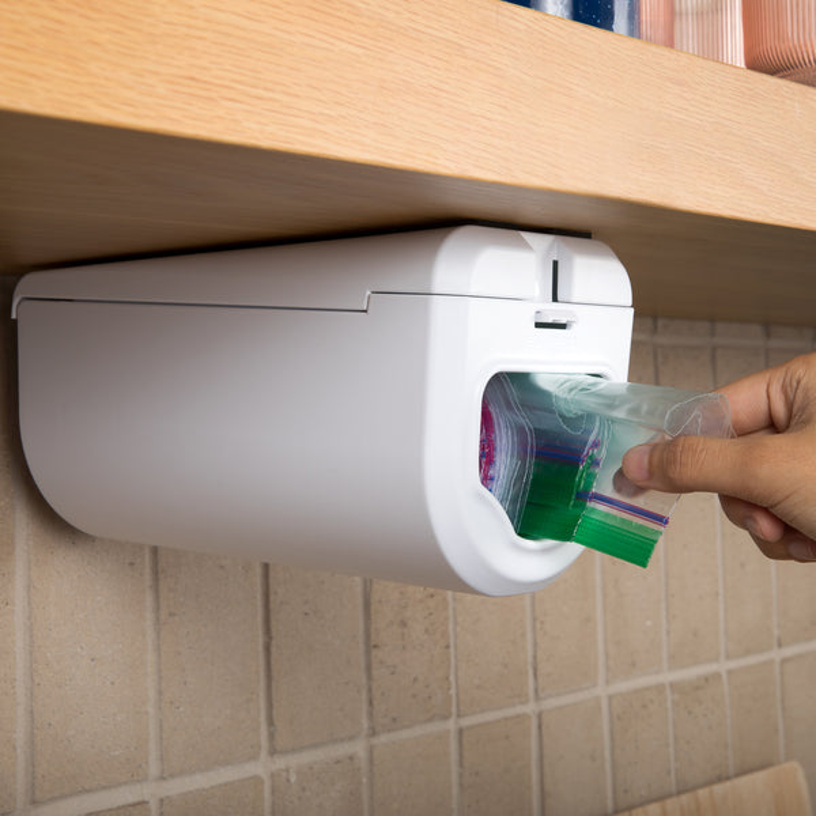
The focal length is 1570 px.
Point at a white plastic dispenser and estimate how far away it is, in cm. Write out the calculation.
Location: (308, 395)
Opposite edges: (25, 416), (623, 373)
Size in pixels = sqrt((623 - 25)^2 + (416 - 373)^2) = 600 px
Actual size ≈ 28.1 cm
Distance = focal length * actual size / size in pixels = 1570 * 28.1 / 600 = 73.5 cm
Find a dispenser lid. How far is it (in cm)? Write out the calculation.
Location: (355, 275)
Opposite edges: (18, 286), (616, 264)
Size in pixels = sqrt((616 - 18)^2 + (286 - 264)^2) = 598 px
Actual size ≈ 27.9 cm
Distance = focal length * actual size / size in pixels = 1570 * 27.9 / 598 = 73.2 cm
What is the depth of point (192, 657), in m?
1.027
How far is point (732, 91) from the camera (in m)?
0.688
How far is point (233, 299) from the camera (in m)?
0.758
